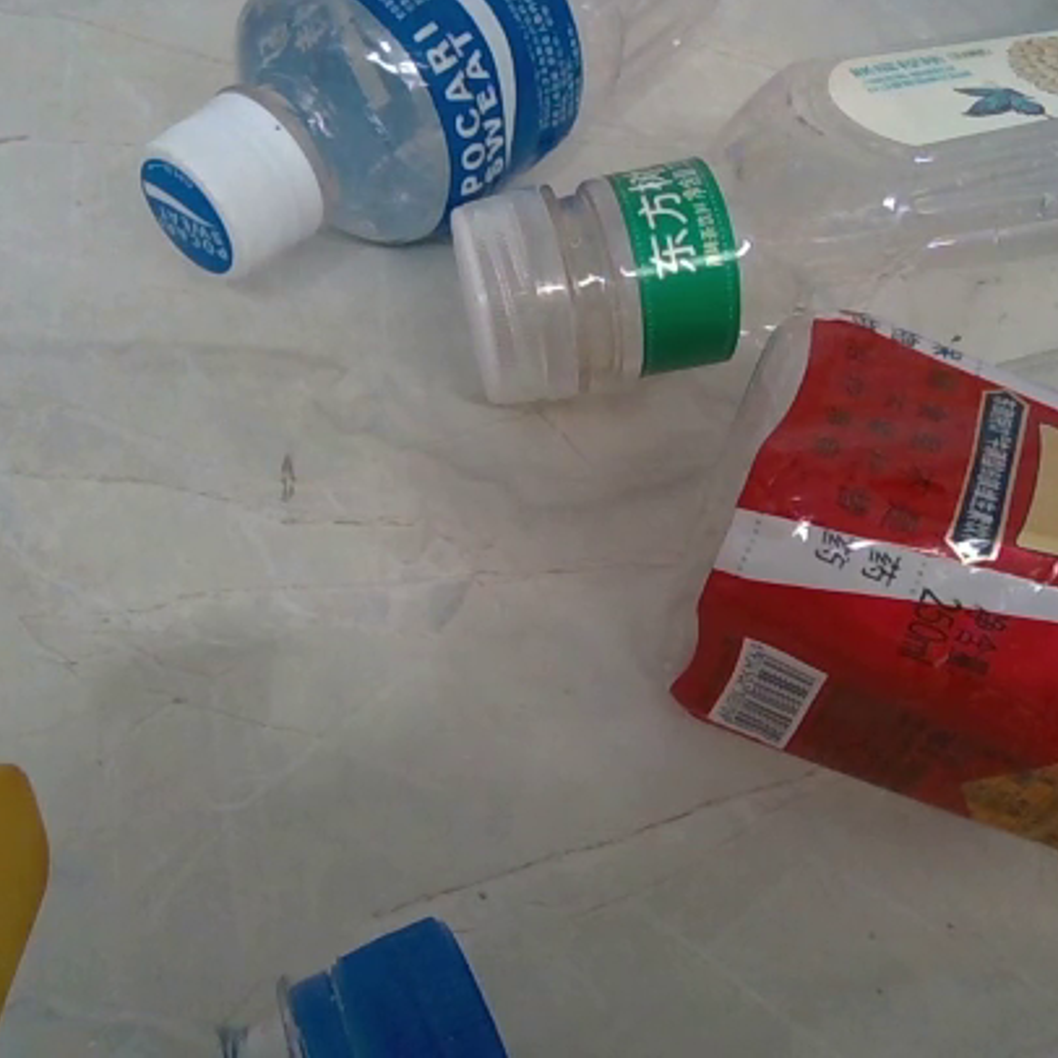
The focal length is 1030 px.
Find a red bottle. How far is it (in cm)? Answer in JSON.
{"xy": [975, 590], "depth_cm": 12.1}
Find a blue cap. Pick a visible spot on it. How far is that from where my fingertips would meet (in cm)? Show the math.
Where the fingertips would meet: pixel (551, 823), depth ≈ 9.3 cm
Blue cap: pixel (376, 1012), depth ≈ 10.4 cm
Forward = object depth − fingertip depth = 10.4 − 9.3 = 1.1 cm
Right of the fingertips ≈ -1.8 cm
Down from the fingertips ≈ 2.4 cm
Distance = √(forward² + right² + down²) = √(1.1² + (-1.8)² + 2.4²) = 3.2 cm
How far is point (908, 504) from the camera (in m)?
0.12
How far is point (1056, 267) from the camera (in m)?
0.20
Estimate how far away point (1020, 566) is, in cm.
12.1
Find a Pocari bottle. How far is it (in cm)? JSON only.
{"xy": [441, 16], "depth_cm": 19.6}
